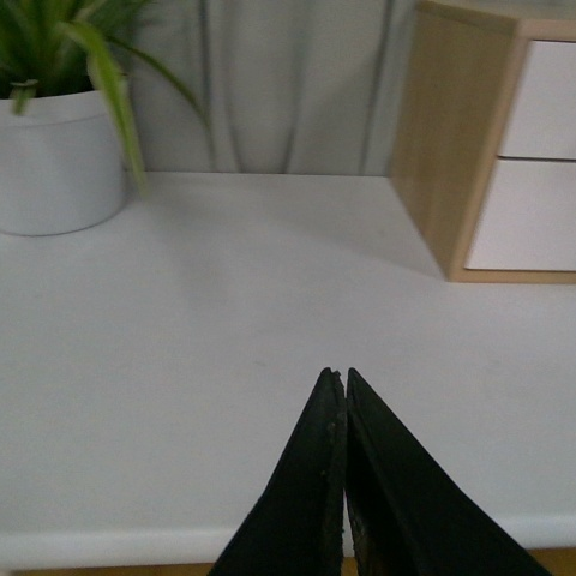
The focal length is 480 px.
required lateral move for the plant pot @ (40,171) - left
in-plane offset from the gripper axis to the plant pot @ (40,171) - left: 23.3 cm; down: 5.1 cm
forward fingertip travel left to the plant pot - 35.2 cm
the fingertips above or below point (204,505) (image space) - above
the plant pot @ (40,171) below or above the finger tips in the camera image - above
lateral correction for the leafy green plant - left: 22.6 cm
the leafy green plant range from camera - 38.6 cm
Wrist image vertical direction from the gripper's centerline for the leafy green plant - up
